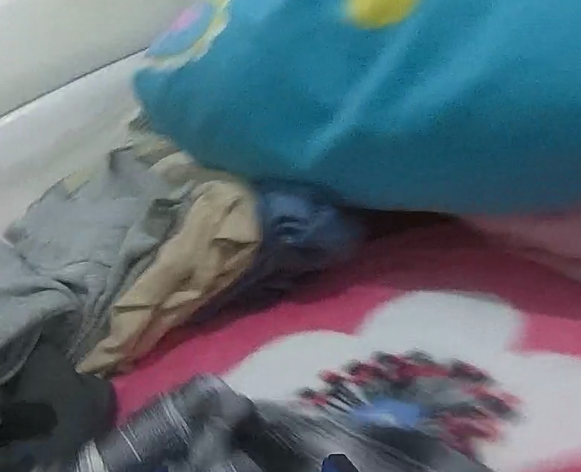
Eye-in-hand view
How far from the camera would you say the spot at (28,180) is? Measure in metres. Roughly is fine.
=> About 0.73 metres.
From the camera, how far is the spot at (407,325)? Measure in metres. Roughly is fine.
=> About 0.39 metres.
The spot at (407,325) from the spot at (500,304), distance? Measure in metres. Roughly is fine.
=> About 0.07 metres.
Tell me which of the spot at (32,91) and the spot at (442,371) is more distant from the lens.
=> The spot at (32,91).
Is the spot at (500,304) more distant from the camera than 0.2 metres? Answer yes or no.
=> Yes.
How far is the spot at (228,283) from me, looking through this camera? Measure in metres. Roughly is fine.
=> About 0.40 metres.
